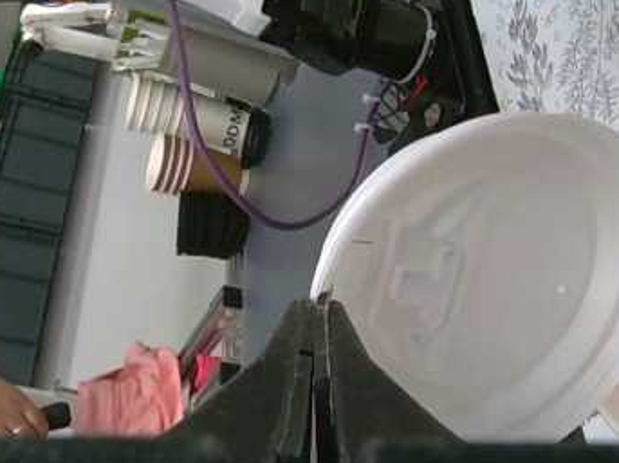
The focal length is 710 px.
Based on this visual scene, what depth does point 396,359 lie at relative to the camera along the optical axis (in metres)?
0.157

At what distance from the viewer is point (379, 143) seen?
642 mm

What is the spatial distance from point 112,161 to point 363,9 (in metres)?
2.405

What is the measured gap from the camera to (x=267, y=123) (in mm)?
988

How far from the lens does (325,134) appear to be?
77.8 centimetres

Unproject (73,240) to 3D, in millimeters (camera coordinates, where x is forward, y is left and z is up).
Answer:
(2573, 852, -32)

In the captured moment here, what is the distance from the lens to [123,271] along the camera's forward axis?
258.4 centimetres

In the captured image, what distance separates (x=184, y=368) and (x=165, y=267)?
5.391ft

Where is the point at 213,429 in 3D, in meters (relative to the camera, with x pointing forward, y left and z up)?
(0.080, 0.011, -0.022)

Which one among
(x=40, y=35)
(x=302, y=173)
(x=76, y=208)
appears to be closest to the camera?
(x=302, y=173)

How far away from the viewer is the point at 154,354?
3.675 feet

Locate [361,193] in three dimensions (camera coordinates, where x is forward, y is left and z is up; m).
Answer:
(0.147, -0.011, 0.008)

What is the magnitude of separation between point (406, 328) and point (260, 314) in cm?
70.3

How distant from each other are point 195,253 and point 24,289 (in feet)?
5.413

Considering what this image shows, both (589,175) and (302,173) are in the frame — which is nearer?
(589,175)

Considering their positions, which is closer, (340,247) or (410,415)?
(410,415)

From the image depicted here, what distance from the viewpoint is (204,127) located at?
3.469 ft

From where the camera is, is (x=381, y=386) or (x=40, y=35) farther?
(x=40, y=35)

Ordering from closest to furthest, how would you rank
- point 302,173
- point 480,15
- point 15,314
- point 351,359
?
1. point 351,359
2. point 480,15
3. point 302,173
4. point 15,314

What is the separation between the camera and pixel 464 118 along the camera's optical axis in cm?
51.2

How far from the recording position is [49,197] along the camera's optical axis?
8.567 feet

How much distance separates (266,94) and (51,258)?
1721 millimetres

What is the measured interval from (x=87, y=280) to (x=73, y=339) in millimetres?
228
